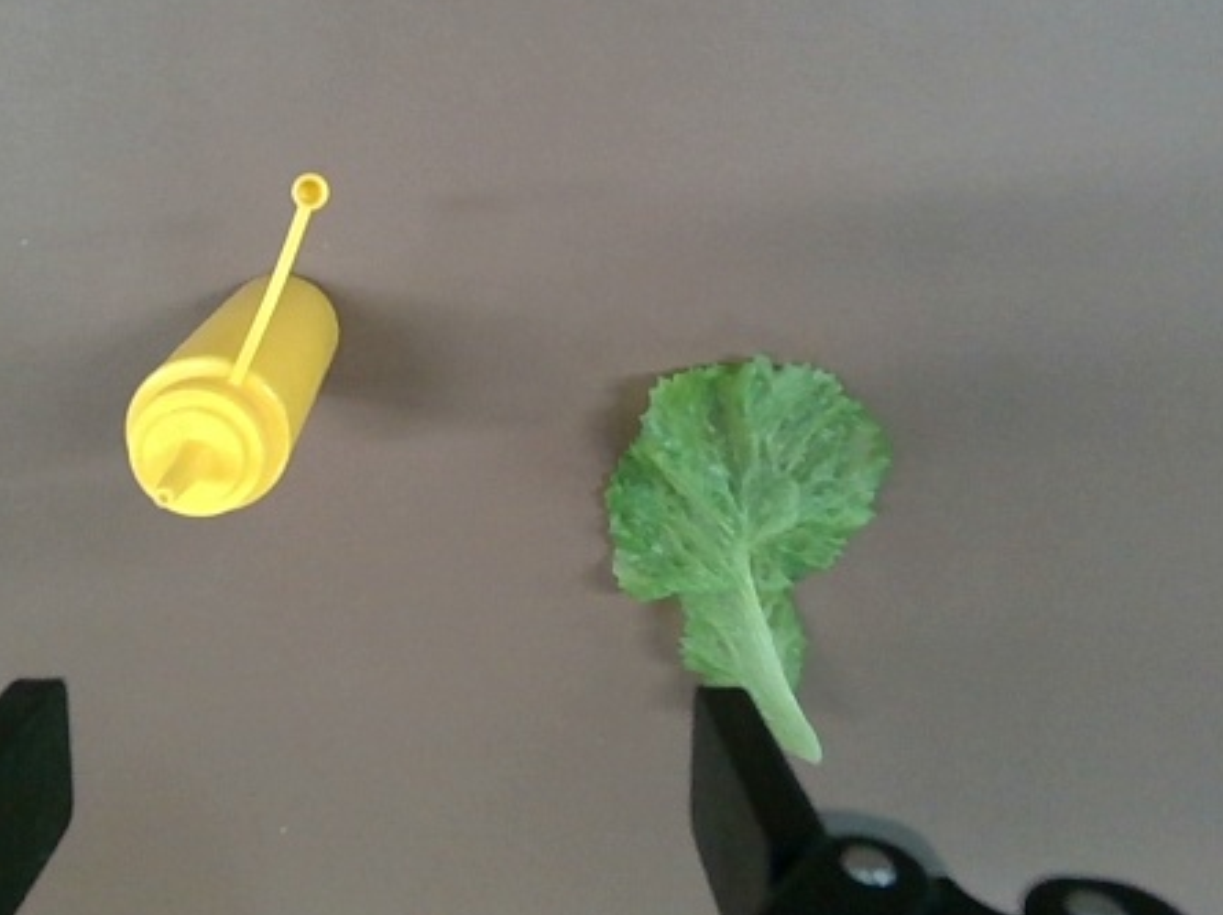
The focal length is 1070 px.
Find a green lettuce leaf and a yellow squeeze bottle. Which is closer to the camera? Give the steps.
Green lettuce leaf: pixel (748, 476), depth ≈ 43.8 cm
Yellow squeeze bottle: pixel (212, 427), depth ≈ 29.2 cm
Depths: 29.2 < 43.8
Closer to the camera: yellow squeeze bottle
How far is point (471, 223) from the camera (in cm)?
43.2
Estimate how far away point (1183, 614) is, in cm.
47.6
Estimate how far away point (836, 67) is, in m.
0.421
